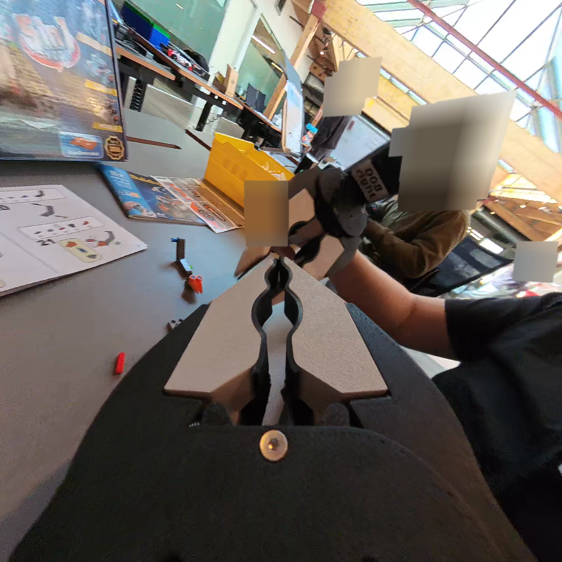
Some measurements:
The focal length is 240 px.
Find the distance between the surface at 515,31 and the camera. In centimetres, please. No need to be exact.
444
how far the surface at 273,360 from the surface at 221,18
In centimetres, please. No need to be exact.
701
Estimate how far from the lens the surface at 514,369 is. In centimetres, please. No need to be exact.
28
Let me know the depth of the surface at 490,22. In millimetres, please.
4492
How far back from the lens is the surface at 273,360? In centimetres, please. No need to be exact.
27
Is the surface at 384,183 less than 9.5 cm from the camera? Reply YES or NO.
NO
